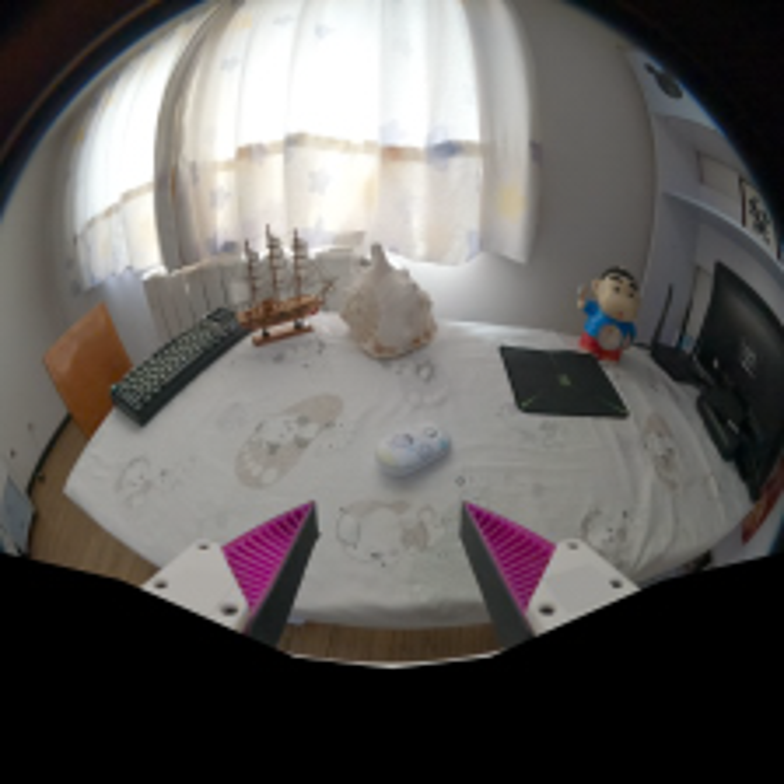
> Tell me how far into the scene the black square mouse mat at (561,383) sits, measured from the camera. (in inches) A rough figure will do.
Estimated at 20 in.
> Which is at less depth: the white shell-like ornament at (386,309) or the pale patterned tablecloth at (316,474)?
the pale patterned tablecloth
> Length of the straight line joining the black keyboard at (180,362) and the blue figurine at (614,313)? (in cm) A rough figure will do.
They're about 87 cm apart.
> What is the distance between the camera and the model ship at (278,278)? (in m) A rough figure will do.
0.53 m, roughly.
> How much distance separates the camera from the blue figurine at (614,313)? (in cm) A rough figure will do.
Approximately 51 cm.
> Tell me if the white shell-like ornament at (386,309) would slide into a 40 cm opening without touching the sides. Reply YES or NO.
YES.
